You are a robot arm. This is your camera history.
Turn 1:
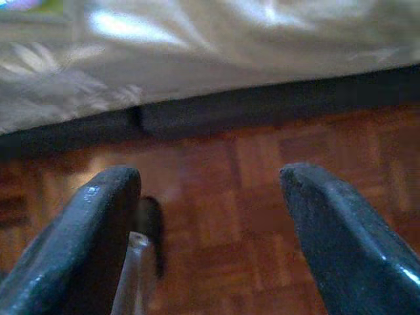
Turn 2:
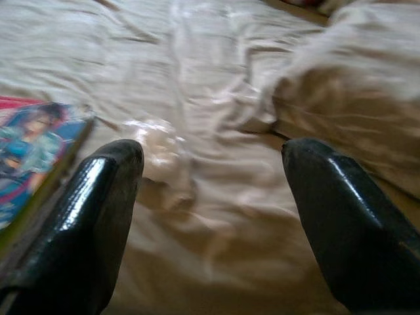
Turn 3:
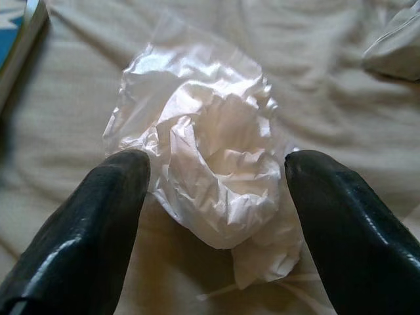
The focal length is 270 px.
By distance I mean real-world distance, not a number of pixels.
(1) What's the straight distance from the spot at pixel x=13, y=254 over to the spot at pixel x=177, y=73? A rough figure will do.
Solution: Around 10 centimetres, point to point.
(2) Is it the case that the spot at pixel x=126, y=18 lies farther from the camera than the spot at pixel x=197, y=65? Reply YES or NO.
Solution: YES.
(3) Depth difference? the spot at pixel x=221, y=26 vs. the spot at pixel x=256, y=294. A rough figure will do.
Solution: 5 centimetres.
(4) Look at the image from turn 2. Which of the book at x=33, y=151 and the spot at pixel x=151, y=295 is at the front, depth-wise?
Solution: The spot at pixel x=151, y=295, by the look of it.
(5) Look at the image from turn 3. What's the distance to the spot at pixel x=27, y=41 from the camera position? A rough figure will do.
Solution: Around 14 centimetres.
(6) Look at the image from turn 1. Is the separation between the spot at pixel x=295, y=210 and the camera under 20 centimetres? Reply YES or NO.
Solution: YES.
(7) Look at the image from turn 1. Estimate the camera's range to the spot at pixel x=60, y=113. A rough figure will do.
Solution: It's about 38 centimetres away.
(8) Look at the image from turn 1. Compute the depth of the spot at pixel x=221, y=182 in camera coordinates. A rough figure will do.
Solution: Approximately 66 centimetres.
